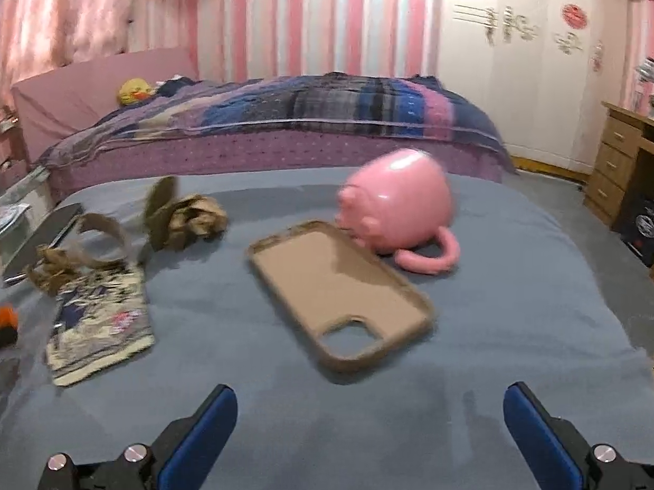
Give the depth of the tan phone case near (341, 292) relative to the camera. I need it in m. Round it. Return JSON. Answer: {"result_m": 0.22}
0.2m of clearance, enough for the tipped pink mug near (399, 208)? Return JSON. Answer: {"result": true}
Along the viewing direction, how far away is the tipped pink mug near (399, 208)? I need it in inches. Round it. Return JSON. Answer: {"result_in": 9}
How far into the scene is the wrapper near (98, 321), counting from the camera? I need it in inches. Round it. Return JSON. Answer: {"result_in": 7}
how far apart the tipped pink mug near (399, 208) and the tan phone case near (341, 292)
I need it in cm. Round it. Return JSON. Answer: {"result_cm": 7}
